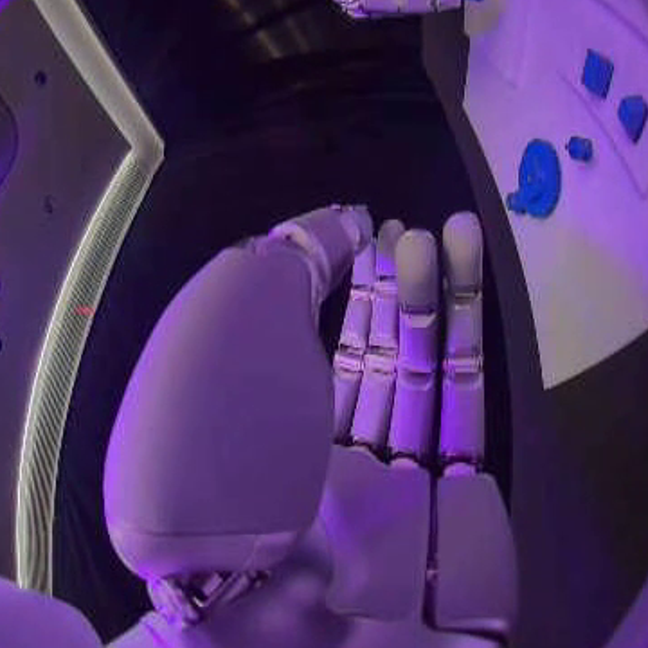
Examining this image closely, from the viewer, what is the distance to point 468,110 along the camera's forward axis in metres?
0.287

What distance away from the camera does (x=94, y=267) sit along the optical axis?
0.988 metres

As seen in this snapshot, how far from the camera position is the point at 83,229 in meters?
0.972

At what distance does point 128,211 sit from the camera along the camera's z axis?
111.7cm

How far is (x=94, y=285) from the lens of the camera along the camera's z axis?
990 mm

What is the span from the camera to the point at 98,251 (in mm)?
1003

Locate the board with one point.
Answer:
(621, 283)

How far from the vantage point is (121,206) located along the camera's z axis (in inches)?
42.69
